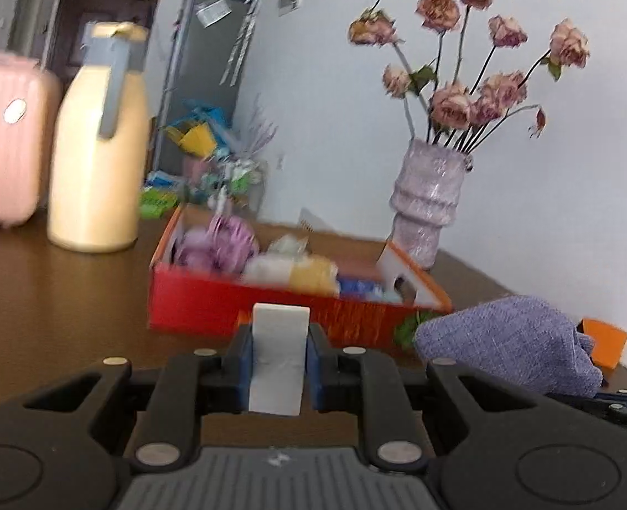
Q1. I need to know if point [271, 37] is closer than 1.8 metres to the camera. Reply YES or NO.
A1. NO

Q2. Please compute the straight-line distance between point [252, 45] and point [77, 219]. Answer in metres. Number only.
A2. 2.70

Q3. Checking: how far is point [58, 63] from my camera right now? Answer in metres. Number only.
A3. 3.54

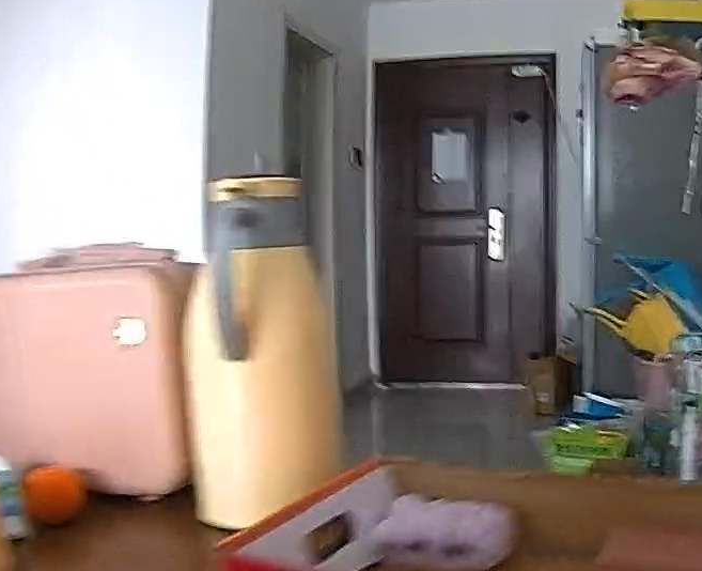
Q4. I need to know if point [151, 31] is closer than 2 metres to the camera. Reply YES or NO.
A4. NO

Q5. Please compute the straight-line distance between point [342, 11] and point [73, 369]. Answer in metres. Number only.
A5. 4.12

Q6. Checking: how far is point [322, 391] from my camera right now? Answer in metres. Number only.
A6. 0.70

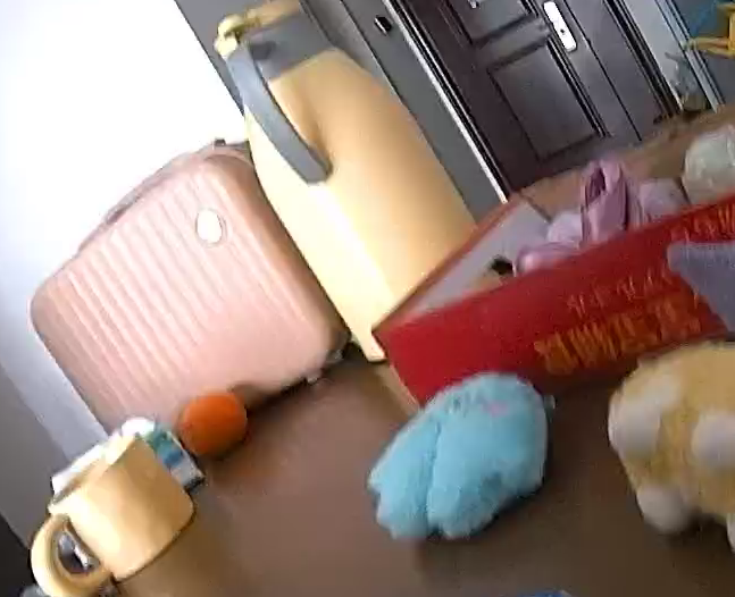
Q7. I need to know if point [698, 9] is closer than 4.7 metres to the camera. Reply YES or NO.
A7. YES

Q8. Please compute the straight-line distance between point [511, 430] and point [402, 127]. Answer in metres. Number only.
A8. 0.39

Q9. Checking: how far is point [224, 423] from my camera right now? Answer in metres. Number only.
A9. 0.74

